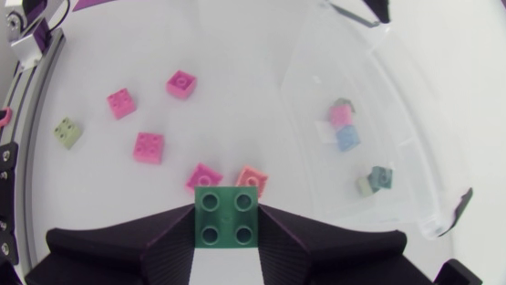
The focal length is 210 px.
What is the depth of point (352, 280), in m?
0.035
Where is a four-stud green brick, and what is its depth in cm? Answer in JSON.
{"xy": [226, 217], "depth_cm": 9.6}
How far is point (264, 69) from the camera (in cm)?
34.0
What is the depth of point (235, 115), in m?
0.288
